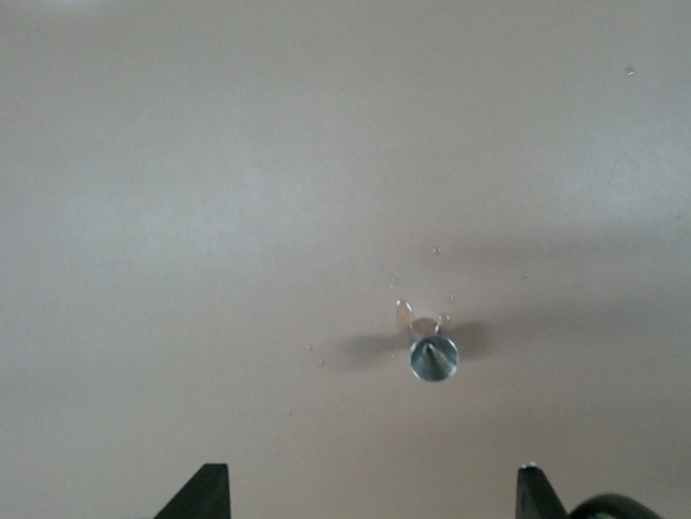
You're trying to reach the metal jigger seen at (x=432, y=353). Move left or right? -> right
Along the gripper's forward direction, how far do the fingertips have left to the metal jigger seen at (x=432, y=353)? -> approximately 32.4 centimeters
